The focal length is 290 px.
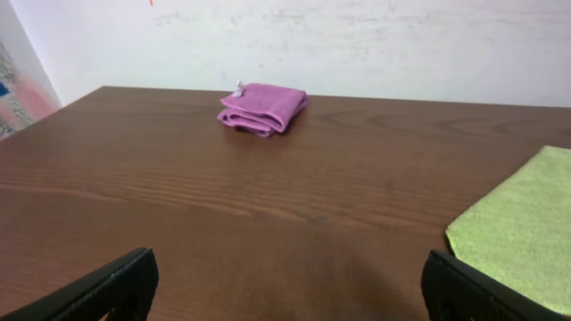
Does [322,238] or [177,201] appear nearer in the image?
[322,238]

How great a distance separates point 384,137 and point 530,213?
208 millimetres

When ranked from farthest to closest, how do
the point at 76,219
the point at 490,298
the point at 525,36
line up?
the point at 525,36, the point at 76,219, the point at 490,298

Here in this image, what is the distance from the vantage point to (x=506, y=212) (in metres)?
0.325

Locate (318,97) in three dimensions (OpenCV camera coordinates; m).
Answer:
(0.062, -0.132, 0.600)

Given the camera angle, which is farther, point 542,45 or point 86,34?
point 86,34

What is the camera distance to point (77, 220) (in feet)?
1.073

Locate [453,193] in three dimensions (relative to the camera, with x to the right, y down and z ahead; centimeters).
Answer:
(20.4, 3.9, 35.5)

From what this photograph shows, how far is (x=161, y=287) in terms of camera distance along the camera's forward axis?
0.259m

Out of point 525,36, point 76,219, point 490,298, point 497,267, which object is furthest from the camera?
point 525,36

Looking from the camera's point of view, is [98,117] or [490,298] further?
[98,117]

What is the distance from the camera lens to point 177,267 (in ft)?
0.908

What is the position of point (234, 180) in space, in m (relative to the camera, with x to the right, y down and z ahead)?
(-0.071, 0.025, 0.383)

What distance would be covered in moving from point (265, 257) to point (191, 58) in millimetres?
527

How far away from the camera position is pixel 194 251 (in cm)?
29.0

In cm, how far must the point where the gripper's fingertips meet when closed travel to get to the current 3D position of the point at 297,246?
20.6

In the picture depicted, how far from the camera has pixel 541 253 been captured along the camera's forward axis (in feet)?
0.919

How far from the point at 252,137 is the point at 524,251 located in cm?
37.0

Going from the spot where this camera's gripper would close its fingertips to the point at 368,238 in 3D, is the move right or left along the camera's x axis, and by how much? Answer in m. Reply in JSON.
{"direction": "right", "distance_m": 0.085}

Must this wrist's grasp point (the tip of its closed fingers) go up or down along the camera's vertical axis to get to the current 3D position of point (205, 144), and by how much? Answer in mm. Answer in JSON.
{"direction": "up", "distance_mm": 59}

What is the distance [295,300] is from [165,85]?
2.050 ft

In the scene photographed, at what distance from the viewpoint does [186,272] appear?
0.890ft

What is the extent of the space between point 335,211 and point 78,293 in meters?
0.289

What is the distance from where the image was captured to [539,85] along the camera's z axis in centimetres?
54.7

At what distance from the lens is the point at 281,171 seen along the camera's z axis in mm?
395

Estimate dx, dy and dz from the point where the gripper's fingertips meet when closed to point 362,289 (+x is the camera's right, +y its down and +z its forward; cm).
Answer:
(6.7, 8.0, 16.0)

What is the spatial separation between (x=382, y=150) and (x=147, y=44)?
0.564 metres
